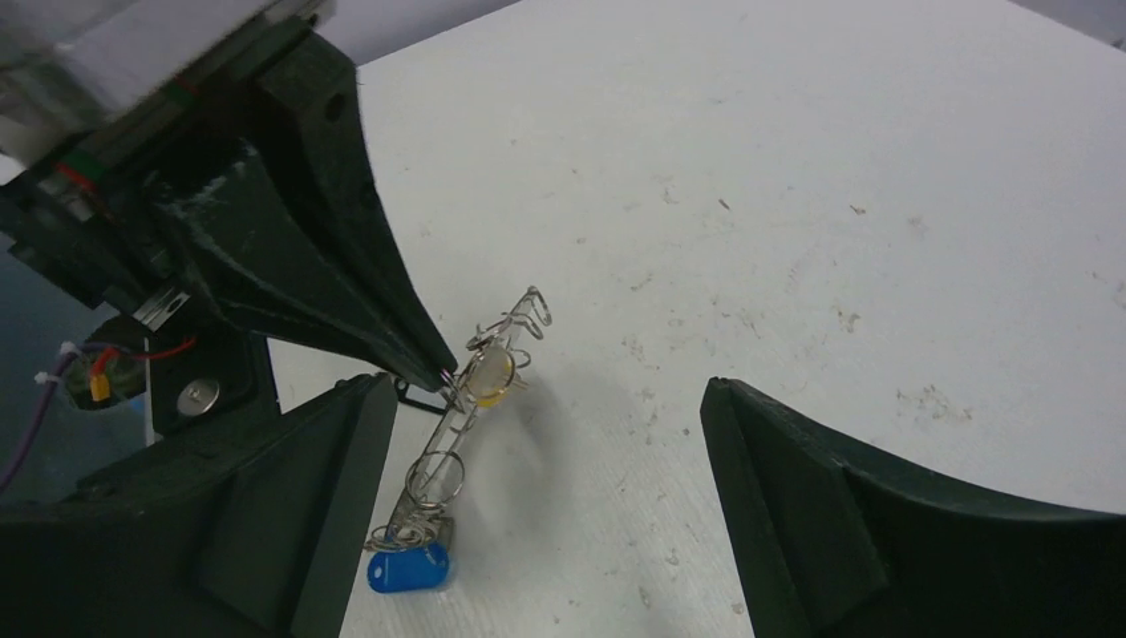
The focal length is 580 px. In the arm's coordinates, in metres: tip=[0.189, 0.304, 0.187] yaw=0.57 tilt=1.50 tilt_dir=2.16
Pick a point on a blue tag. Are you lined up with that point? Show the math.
Blue tag: at (412, 570)
Where the gripper would land if it went straight down: (613, 563)
Error right in the picture ≈ -0.103 m
Error up in the picture ≈ -0.004 m
Picture right, in the arm's axes = (cos(yaw), sin(yaw)) = (cos(0.57), sin(0.57)) = (0.842, 0.540)
Picture up, in the arm's axes = (-sin(yaw), cos(yaw)) = (-0.540, 0.842)
Move = error right × picture right + error up × picture up = -0.103 × (0.842, 0.540) + (-0.004) × (-0.540, 0.842) = (-0.085, -0.059) m
Target = tip + move = (0.189, 0.304) + (-0.085, -0.059) = (0.104, 0.245) m
Distance to move = √((-0.085)² + (-0.059)²) = 0.103 m
Lined up (within 0.02 m)? 0.103 ≥ 0.02, so no
